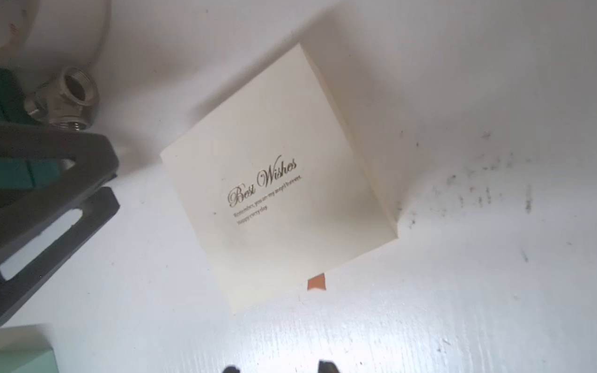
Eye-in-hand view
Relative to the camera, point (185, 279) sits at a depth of 19.5 centimetres.
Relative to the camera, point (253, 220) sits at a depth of 14.8 centimetres.
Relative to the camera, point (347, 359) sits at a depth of 17.5 centimetres.
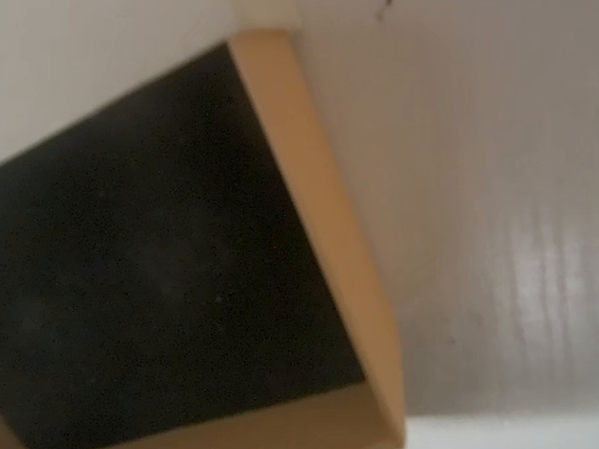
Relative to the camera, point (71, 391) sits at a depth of 9.3 centimetres.
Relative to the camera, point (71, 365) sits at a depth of 9.1 centimetres.
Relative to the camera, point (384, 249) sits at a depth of 9.0 centimetres.
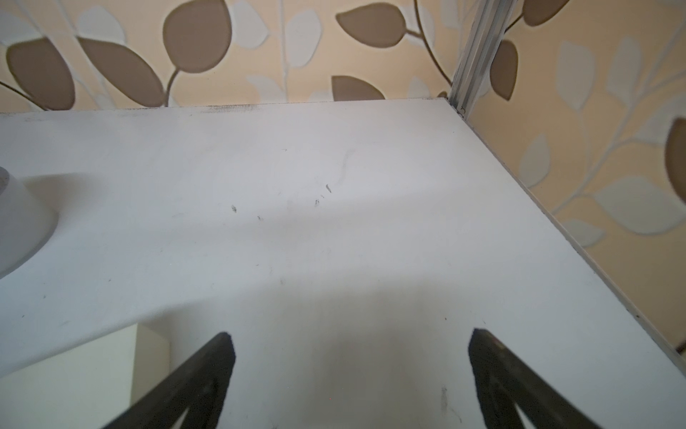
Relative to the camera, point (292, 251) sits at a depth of 21.2 centimetres.
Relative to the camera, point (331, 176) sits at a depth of 28.0 centimetres.
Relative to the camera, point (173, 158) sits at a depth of 29.3 centimetres.
